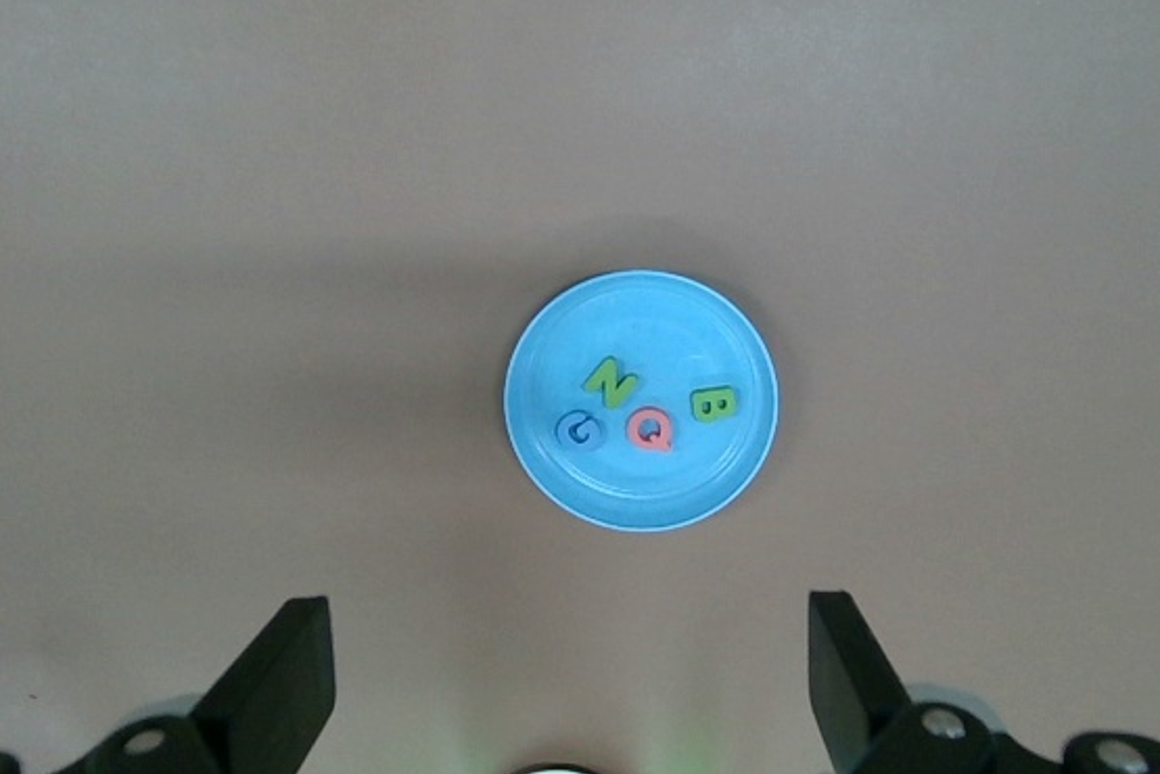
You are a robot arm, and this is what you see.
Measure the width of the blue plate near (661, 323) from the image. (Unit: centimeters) 19.8 centimeters
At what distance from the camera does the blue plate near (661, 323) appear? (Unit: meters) 0.590 meters
